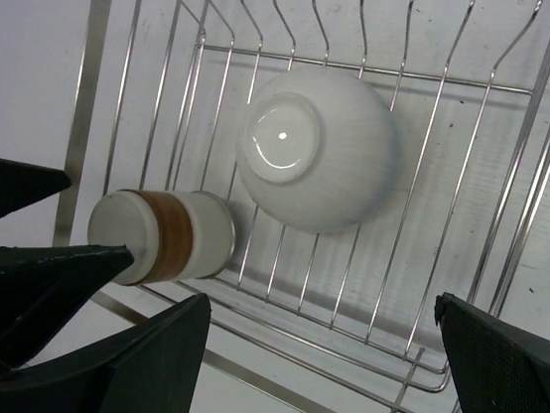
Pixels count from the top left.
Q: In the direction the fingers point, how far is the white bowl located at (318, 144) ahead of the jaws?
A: I'd say 0.109 m.
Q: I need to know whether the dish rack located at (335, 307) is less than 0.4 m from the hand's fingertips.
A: Yes
